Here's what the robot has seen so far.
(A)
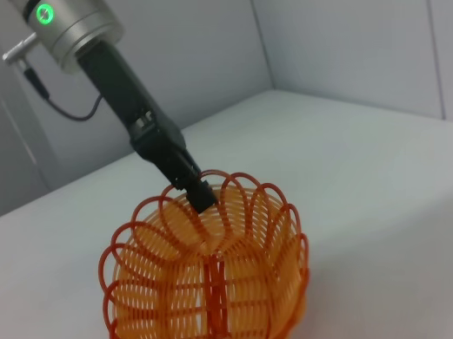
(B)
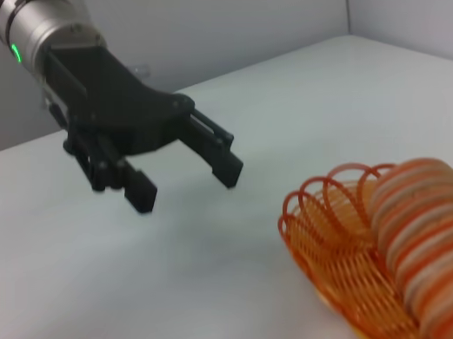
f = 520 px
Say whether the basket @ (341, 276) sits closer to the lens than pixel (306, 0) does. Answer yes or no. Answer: yes
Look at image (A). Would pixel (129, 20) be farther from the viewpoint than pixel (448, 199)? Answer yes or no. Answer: yes
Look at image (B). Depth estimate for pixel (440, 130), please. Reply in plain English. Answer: Approximately 53.4 cm.
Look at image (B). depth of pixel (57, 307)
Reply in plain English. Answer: Roughly 41.7 cm from the viewpoint.
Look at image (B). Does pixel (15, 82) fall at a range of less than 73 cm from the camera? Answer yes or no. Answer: no
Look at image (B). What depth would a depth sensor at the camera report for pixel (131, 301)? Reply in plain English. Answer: The camera is 40.2 cm from pixel (131, 301).
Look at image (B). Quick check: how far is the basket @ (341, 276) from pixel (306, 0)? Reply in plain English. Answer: My estimate is 62.0 cm.
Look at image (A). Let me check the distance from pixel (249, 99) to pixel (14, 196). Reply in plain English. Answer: Approximately 64.0 cm.
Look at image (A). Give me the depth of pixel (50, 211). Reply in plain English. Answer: About 77.7 cm.
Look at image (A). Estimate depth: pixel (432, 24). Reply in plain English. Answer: Roughly 58.3 cm from the viewpoint.
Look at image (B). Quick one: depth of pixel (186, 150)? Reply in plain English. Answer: Maybe 63.5 cm.
